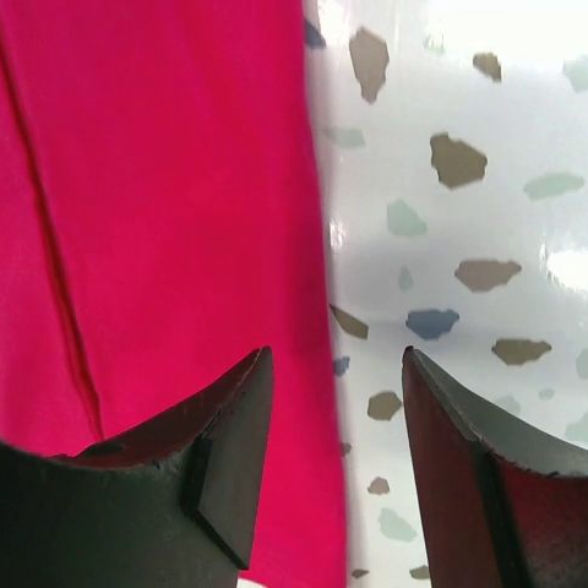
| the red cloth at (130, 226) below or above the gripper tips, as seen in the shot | above |
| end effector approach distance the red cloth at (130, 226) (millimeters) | 62 |
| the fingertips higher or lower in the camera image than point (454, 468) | higher |
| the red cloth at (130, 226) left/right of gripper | left |
